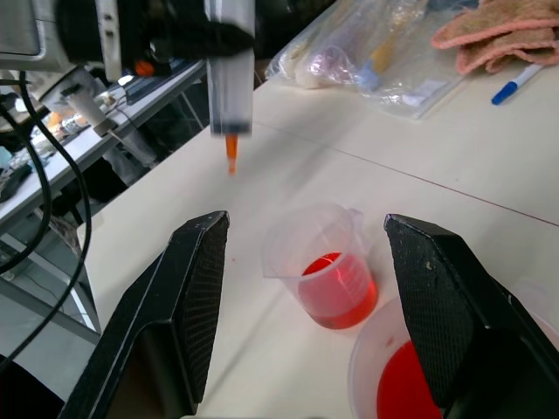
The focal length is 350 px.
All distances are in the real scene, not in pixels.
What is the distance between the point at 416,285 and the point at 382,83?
0.52 m

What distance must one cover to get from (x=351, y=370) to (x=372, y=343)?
21mm

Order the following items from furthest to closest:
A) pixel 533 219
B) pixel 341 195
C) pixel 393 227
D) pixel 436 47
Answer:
pixel 436 47 → pixel 341 195 → pixel 533 219 → pixel 393 227

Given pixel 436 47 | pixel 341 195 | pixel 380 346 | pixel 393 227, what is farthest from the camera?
pixel 436 47

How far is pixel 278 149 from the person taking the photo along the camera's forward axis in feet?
1.83

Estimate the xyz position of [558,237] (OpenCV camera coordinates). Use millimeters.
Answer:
(225, 21, 271)

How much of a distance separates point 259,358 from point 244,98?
22.9 centimetres

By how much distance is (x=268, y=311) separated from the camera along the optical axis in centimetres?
34.3

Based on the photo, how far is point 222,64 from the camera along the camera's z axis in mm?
265

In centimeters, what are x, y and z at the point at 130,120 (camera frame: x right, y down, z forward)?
(-56.7, -35.7, 133.4)

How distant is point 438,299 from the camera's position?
0.07 m

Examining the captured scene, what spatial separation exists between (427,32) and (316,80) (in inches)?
7.59

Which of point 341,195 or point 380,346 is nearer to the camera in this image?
point 380,346

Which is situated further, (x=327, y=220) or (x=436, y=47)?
(x=436, y=47)

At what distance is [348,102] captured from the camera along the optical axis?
56.3 centimetres

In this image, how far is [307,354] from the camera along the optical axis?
295 millimetres

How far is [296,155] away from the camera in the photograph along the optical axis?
0.52 m

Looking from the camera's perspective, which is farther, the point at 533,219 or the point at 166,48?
the point at 533,219

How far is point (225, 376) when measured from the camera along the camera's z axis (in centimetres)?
31.2

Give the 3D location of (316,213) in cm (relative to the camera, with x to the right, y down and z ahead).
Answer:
(3.5, 0.2, 29.3)

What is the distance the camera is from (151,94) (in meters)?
1.43

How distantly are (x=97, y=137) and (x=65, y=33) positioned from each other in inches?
49.61

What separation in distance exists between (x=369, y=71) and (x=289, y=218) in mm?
362
